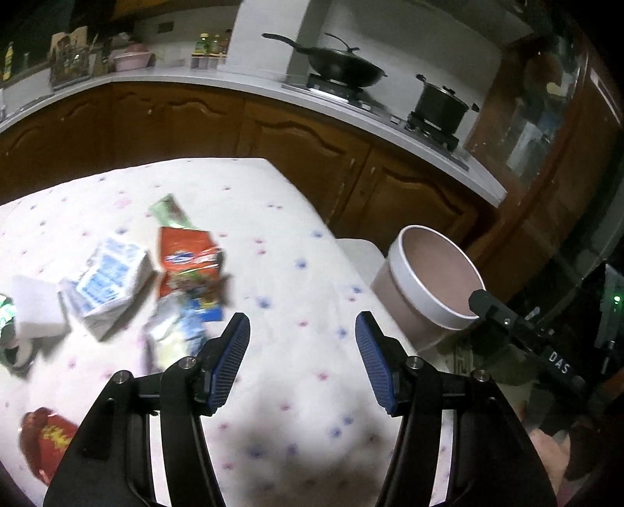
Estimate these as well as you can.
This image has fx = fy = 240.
From the lens, the point at column 454, row 119 is about 70.3 cm away.
Comparing the point at column 190, row 312 with the point at column 394, row 249, the object at greater depth is the point at column 394, row 249.
Out of the point at column 311, row 352 and the point at column 447, row 299, closest to the camera is the point at column 311, row 352.
The scene depth at the point at column 105, row 205 is 26.8 cm.
The point at column 389, row 157 is at a depth of 68.3 cm.
The estimated distance from the point at column 105, row 205 to the point at column 311, row 352 is 35.3 cm.
The real-world distance between the point at column 454, row 119 and the point at column 190, row 312 is approximately 105.7 cm.
